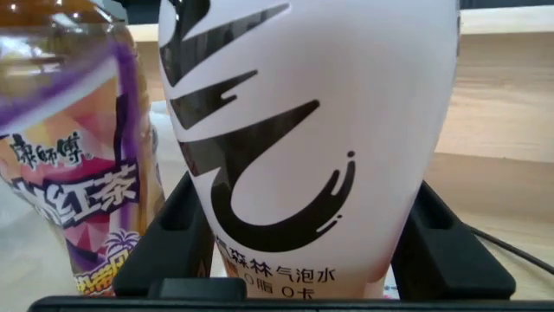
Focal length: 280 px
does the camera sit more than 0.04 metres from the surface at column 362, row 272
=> Yes
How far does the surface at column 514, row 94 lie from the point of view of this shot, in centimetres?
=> 33.7
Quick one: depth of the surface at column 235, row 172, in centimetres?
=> 6.2
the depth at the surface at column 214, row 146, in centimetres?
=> 6.1
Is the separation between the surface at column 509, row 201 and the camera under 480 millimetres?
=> Yes
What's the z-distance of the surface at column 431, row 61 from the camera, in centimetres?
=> 5.2
